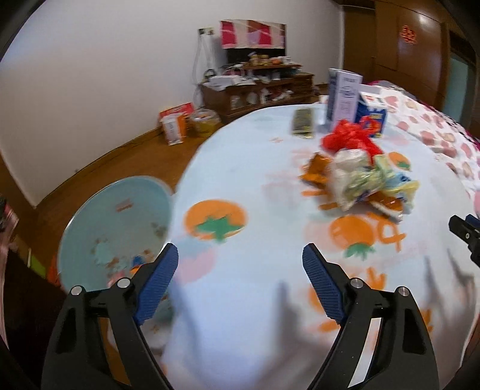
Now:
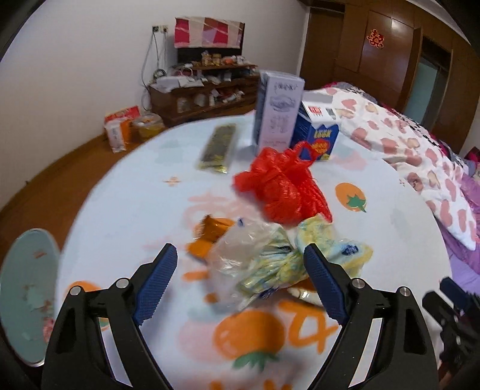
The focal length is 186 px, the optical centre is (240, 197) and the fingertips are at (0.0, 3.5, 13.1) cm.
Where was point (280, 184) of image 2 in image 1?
[356, 141]
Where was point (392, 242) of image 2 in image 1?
[432, 193]
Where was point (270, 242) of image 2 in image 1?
[361, 161]
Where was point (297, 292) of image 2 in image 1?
[377, 204]
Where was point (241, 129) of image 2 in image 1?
[315, 112]
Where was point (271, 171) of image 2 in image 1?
[348, 133]
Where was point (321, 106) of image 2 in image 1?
[373, 95]
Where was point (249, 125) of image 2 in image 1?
[320, 110]
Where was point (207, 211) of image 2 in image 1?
[307, 157]
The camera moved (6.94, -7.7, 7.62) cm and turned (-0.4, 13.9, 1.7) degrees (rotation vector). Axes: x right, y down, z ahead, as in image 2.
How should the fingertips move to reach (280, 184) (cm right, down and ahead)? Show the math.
In image 1: (356, 141)
Lens distortion: too large to triangulate
Depth ≈ 18.8 cm
Right of the camera ≈ 4.2 cm
Down from the camera ≈ -1.3 cm
Offset = (right, down, depth) - fingertips = (4.2, -1.3, 18.8) - (0.0, 3.5, 13.1) = (4.2, -4.8, 5.7) cm
Between the fingers? no
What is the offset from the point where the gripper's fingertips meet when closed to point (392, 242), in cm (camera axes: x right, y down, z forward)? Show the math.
In image 1: (432, 193)
Lens distortion: too large to triangulate
Depth ≈ 18.1 cm
Right of the camera ≈ 20.5 cm
Down from the camera ≈ 6.1 cm
Offset = (right, down, depth) - fingertips = (20.5, 6.1, 18.1) - (0.0, 3.5, 13.1) = (20.5, 2.6, 5.0) cm
Between the fingers? no
